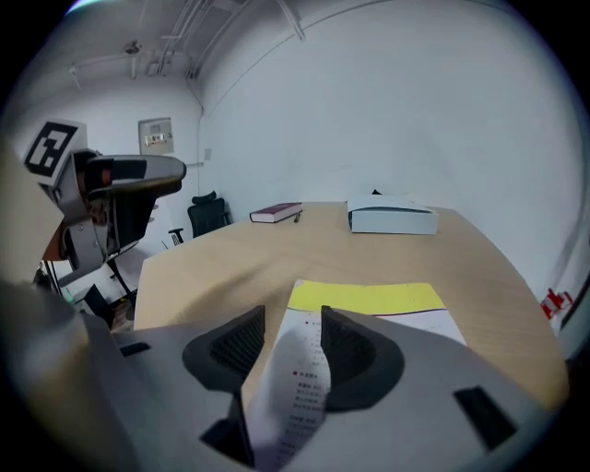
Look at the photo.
Please report the distance between the lens and the spot at pixel (281, 115).
[A] 81.7 cm [B] 174.4 cm
=> A
Checking: how far is the spot at pixel (245, 128) from my camera right now?
[A] 106.1 cm [B] 74.6 cm [C] 150.9 cm
=> A
Am I right that the spot at pixel (181, 291) is closer to the camera than the spot at pixel (285, 171), or not?
[A] No [B] Yes
=> B
